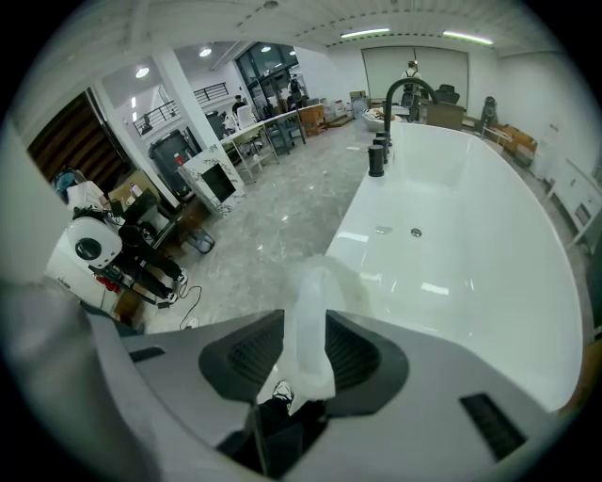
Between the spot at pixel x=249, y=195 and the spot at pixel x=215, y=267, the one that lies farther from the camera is the spot at pixel x=249, y=195.
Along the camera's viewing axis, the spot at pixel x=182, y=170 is 1.25m out.
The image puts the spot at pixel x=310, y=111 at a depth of 2.78m.
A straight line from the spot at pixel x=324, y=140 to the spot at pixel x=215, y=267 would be 3.08m long.
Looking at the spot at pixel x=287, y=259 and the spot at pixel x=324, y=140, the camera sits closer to the spot at pixel x=287, y=259.
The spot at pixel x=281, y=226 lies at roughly 1.22m from the camera.
